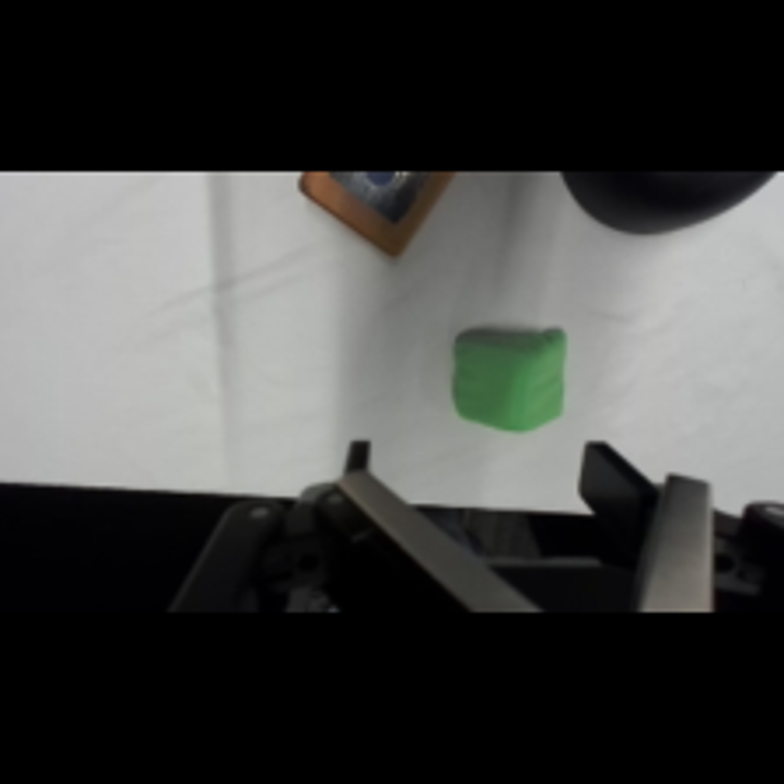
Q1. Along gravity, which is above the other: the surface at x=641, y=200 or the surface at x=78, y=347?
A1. The surface at x=641, y=200

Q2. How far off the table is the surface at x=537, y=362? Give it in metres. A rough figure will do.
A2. 0.04 meters

